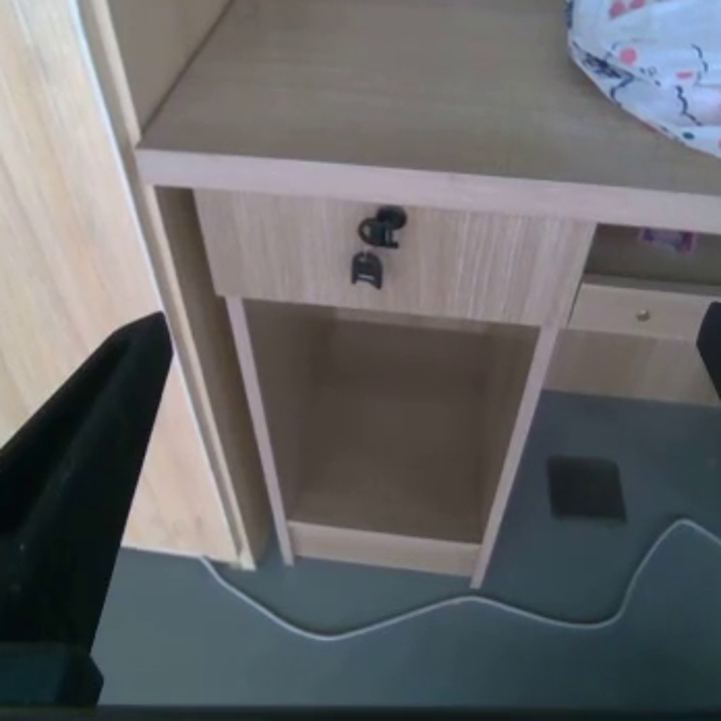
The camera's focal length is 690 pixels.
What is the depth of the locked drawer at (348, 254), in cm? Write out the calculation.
Actual size ≈ 28.4 cm
Opposite edges: (205, 241), (579, 275)
Size in pixels = √((579 - 205)² + (275 - 241)²) = 376 px
Depth = focal length × actual size / size in pixels = 690 × 28.4 / 376 = 52.1 cm
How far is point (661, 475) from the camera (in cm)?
107.6
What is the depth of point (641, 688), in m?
0.91
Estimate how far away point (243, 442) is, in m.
0.80
